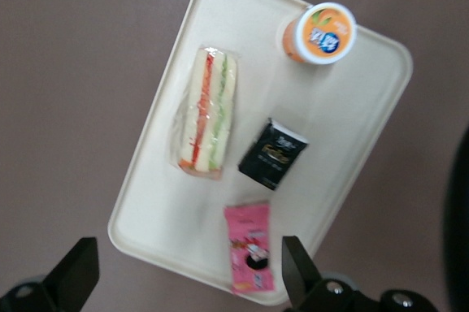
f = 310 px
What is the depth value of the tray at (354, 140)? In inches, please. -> Around 15.2 inches.
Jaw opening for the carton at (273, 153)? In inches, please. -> 2.0 inches or so.
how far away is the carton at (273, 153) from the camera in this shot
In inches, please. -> 14.4 inches or so.
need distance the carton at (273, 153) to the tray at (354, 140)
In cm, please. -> Estimated: 10.8 centimetres.
